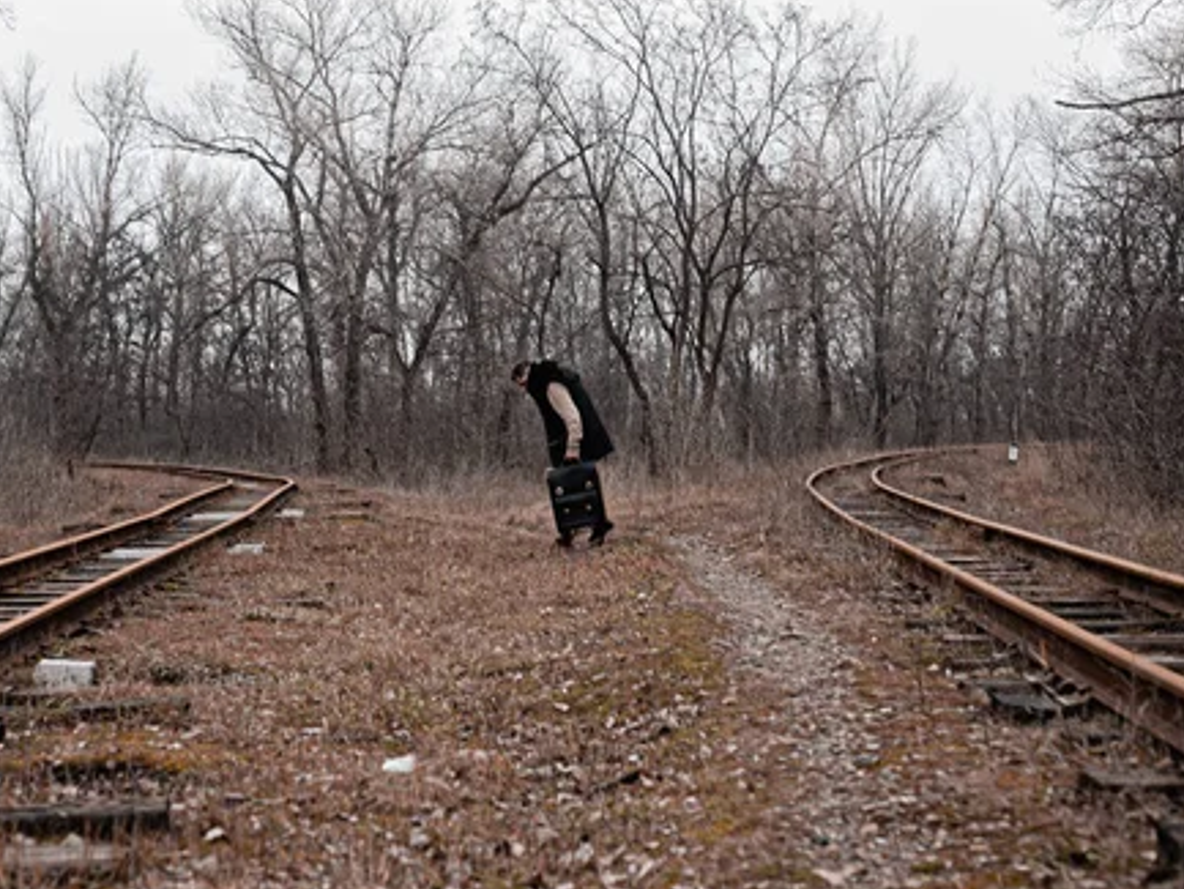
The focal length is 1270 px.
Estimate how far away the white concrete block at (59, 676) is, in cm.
649.4
